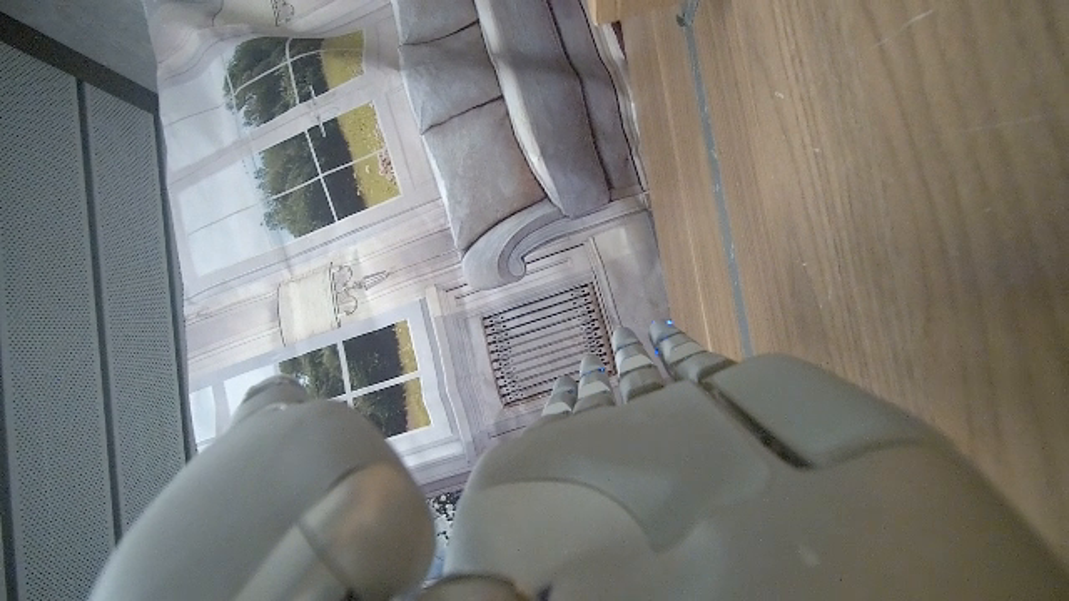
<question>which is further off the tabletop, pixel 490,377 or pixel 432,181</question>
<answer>pixel 432,181</answer>
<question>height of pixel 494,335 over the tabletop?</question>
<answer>27.1 cm</answer>
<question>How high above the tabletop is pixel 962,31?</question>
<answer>0.0 cm</answer>
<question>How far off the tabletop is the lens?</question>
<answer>11.5 cm</answer>
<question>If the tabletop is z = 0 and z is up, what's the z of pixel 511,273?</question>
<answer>23.1 cm</answer>
